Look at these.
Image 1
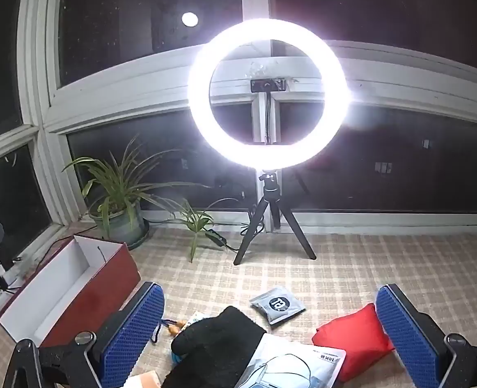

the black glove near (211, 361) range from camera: 0.308 m
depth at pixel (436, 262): 0.442 m
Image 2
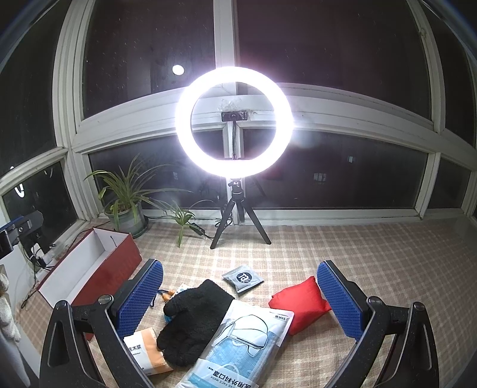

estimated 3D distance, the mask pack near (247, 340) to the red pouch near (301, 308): 0.119 m
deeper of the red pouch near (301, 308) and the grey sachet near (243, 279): the grey sachet
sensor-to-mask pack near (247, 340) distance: 0.260 m
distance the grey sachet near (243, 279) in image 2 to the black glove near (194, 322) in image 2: 0.164 m
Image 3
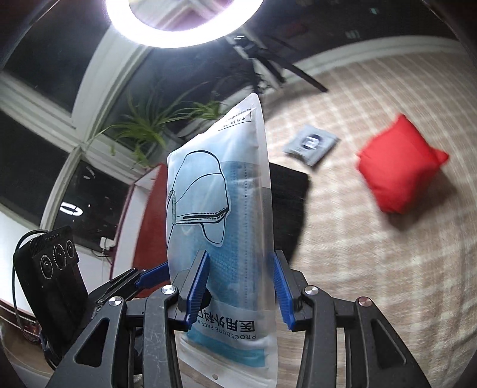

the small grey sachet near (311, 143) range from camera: 0.278 m
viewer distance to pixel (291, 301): 0.071 m
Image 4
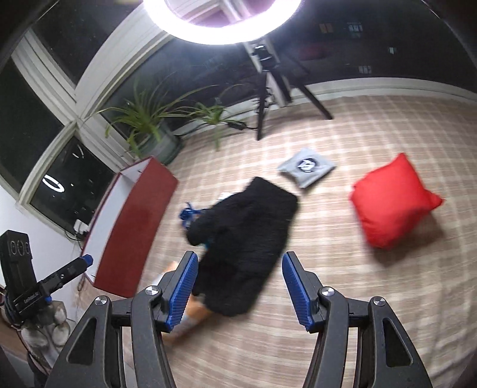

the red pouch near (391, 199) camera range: 0.159 m
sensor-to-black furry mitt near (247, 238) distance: 0.246 m
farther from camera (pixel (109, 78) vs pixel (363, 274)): pixel (109, 78)
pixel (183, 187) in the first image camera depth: 0.697 m
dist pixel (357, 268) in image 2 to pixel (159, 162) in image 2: 0.728 m
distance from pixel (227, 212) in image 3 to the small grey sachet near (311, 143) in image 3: 0.232 m
